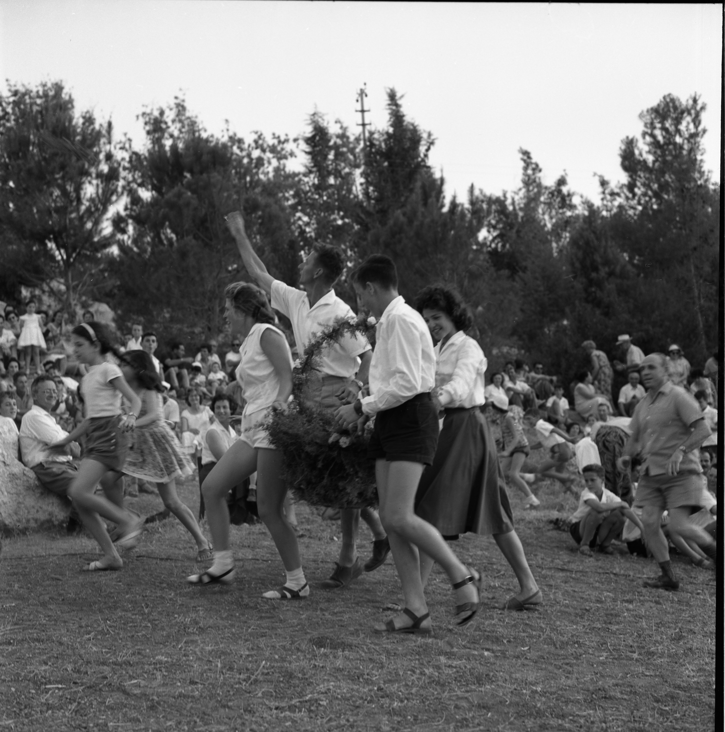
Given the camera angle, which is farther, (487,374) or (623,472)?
(487,374)

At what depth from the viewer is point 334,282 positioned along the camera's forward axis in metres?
5.95

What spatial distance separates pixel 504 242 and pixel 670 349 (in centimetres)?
2246

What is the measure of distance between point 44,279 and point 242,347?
18.8m

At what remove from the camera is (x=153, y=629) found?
4.90 meters

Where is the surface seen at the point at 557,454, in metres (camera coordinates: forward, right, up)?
(12.19, 2.53, -1.15)

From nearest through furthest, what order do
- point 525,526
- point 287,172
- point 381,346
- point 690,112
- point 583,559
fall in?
point 381,346 → point 583,559 → point 525,526 → point 690,112 → point 287,172

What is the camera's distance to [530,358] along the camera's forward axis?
24.2 metres

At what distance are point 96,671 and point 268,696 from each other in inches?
33.3

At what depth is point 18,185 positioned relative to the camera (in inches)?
787

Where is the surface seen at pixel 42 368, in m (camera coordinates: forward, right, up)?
(16.36, -5.57, -0.05)

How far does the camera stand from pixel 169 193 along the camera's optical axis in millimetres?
24172

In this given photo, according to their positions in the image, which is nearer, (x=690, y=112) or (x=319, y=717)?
(x=319, y=717)

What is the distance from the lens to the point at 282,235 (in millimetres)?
26766

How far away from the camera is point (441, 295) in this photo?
574cm

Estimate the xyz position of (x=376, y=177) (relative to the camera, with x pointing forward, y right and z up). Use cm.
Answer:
(3016, 45, 603)

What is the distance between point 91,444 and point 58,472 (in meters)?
2.27

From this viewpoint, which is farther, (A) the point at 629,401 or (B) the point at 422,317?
(A) the point at 629,401

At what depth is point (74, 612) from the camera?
5.27m

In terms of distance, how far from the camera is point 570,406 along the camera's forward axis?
1939 centimetres

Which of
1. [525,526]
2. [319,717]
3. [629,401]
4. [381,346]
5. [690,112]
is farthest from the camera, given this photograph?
[690,112]

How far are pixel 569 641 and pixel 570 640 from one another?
3 cm

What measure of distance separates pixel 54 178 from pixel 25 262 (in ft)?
10.1
